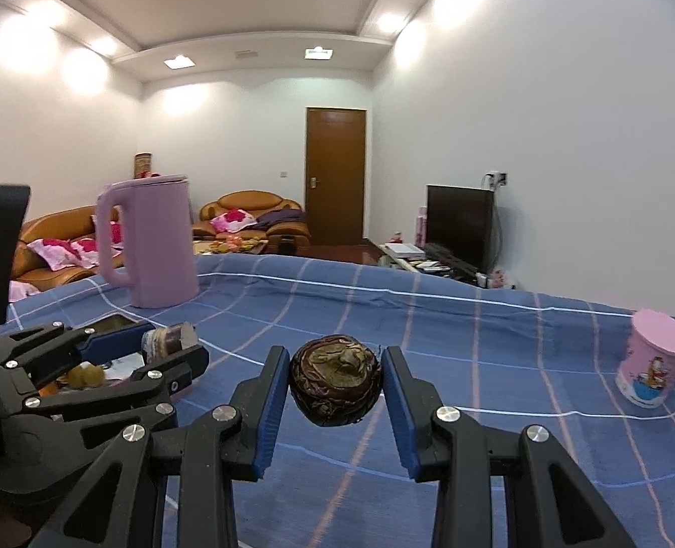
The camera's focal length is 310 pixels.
From this vantage point, how far off is pixel [469, 41]?
[A] 2.2 meters
[B] 1.5 meters

B

From this vantage point, how far off is pixel [302, 138]?
[A] 1.0 meters
[B] 1.6 meters
[C] 2.5 meters
[D] 4.1 meters

D

From this vantage point, how far off is pixel [168, 150]?
[A] 6.3 meters
[B] 3.8 meters

B

From this vantage point, how far off is pixel [127, 75]?
[A] 1.4 meters
[B] 3.0 meters

B

From this vantage point, how far off is pixel [368, 228]?
[A] 7.4 meters
[B] 4.6 meters

B

From this vantage point, how far off is pixel [322, 473]? Give it in m. Roughly is fine.

0.2 meters

Estimate the camera's range to pixel [480, 275].
[A] 1.5 meters
[B] 1.0 meters

A

